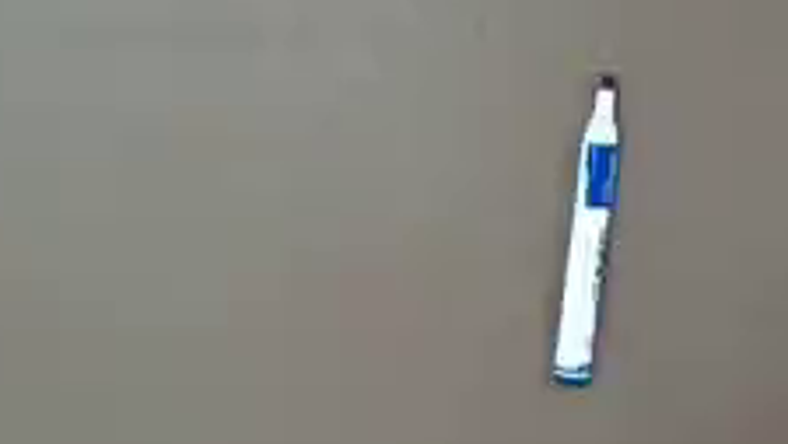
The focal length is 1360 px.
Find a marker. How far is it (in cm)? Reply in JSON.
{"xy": [600, 145], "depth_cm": 59.2}
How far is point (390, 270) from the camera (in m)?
0.607
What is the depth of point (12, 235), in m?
0.612
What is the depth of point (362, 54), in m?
0.600
